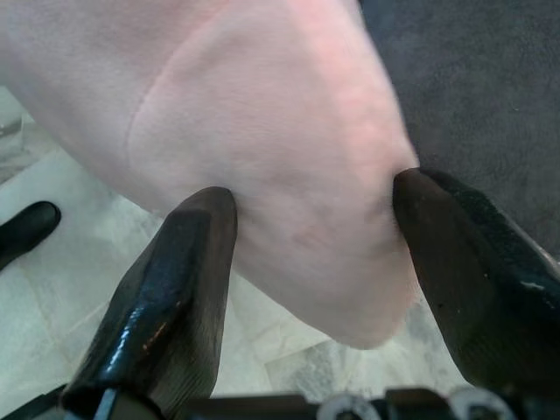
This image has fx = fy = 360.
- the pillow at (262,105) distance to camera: 3.3 in.
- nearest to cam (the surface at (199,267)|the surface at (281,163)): The surface at (199,267).
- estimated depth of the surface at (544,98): 10.0 in.
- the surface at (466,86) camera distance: 10.2 in.
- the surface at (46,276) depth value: 25.9 in.
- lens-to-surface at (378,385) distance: 27.3 in.
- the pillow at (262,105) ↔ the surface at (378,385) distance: 29.6 in.
